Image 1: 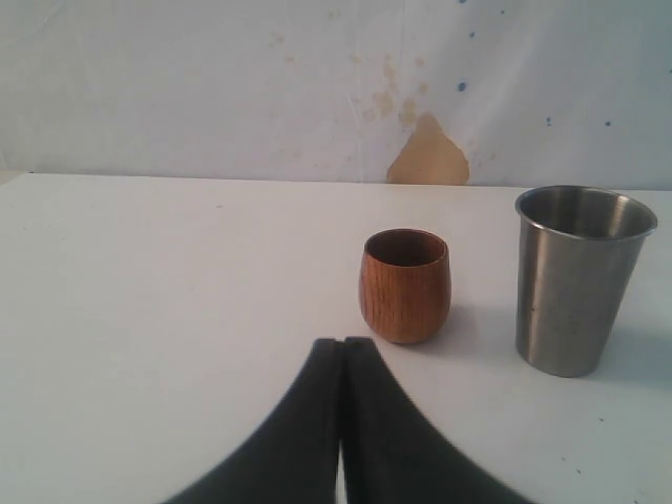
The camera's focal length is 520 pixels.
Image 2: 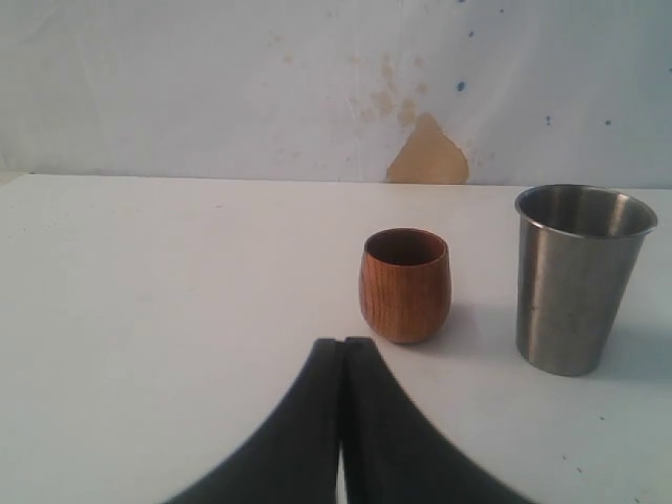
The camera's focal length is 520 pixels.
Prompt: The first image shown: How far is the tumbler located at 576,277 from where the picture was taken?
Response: Depth: 34.5 centimetres.

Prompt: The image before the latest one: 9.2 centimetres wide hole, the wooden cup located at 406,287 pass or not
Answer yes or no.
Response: yes

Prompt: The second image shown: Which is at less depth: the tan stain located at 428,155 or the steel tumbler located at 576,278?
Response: That's the steel tumbler.

